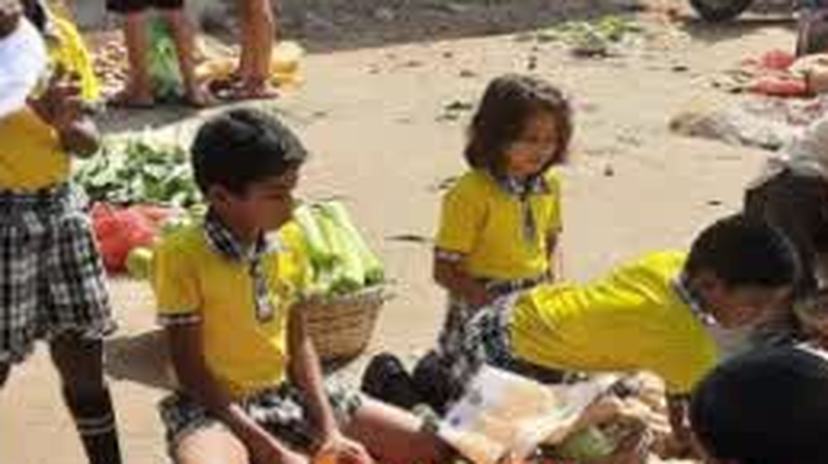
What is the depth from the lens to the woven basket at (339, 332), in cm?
555.1
